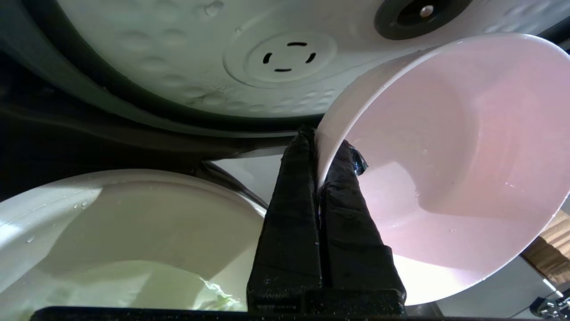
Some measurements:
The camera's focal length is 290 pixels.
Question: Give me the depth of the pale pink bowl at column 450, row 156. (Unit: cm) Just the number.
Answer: 17.2

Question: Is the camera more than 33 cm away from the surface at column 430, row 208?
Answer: no

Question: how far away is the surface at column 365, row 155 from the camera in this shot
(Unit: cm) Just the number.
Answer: 16.7

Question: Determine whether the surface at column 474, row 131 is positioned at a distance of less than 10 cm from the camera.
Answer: no

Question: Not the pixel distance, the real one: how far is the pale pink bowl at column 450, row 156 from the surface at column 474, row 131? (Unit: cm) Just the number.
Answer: 1.9

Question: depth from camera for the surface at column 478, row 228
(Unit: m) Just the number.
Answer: 0.170

